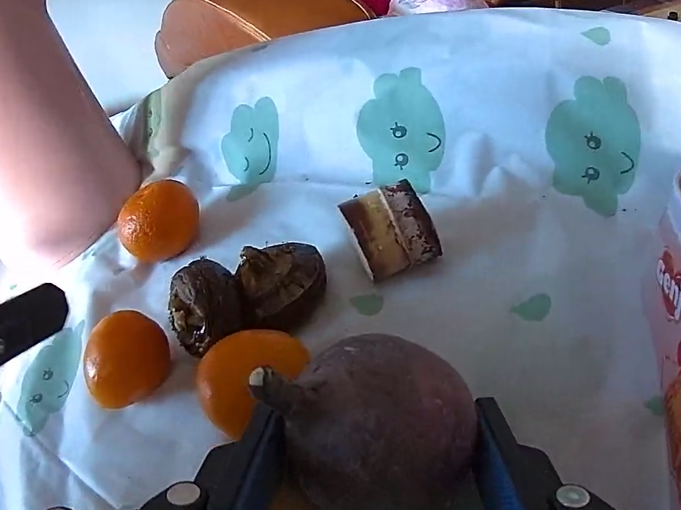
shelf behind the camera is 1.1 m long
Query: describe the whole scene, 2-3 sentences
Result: A white cloth printed with smiling green cartoon shapes and leaves covers the surface. Small orange fruits, two dark brown shriveled items and a layered brown and cream piece sit on it, while black gripper fingers flank a round purple item in front. A smooth pinkish object is on the left, part of a package with red lettering is at the right edge, and something orange-brown is at the back.
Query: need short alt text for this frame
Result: Gripper at purple produce on patterned cloth
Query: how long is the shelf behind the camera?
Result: The shelf is 1.1 m long.
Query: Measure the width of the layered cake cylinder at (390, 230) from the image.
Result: 2.8 cm
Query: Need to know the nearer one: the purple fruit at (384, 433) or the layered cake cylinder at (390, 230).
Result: The purple fruit
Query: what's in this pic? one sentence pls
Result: A gripper is around a round purple item with a stubby stem, above a white cloth with green cartoon prints, with small orange fruits, dark brown shriveled pieces and a layered brown and cream piece nearby.
